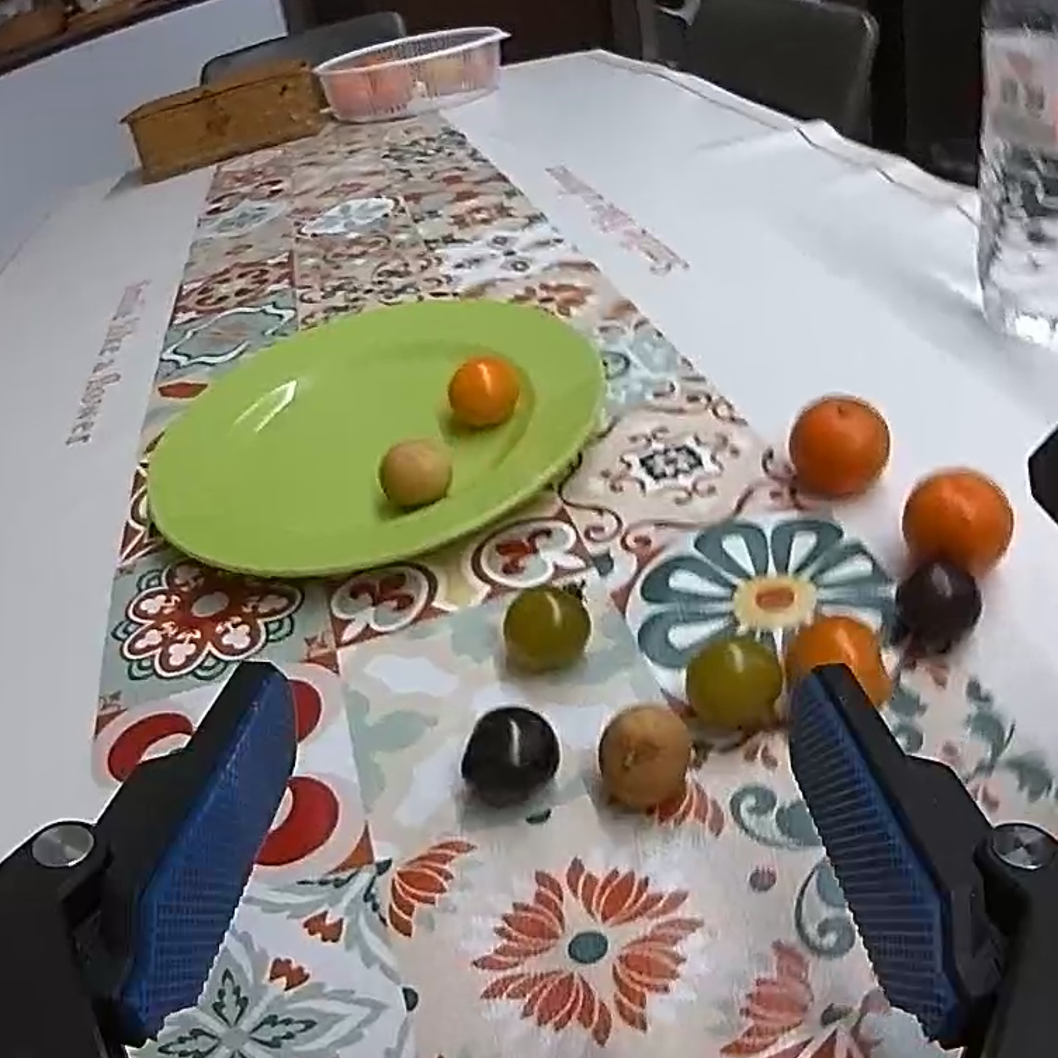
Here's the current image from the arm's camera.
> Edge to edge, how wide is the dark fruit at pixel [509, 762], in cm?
It's about 2.8 cm across.
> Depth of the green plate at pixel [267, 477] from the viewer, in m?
Its depth is about 0.383 m.
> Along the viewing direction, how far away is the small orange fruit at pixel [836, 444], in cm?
Somewhere near 30.9 cm.
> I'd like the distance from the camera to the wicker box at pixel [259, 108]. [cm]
Estimated at 100.9 cm.
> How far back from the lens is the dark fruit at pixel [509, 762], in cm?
22.7 cm from the camera.
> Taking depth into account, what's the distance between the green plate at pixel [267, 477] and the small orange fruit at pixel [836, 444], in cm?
It comes to 24.7 cm.
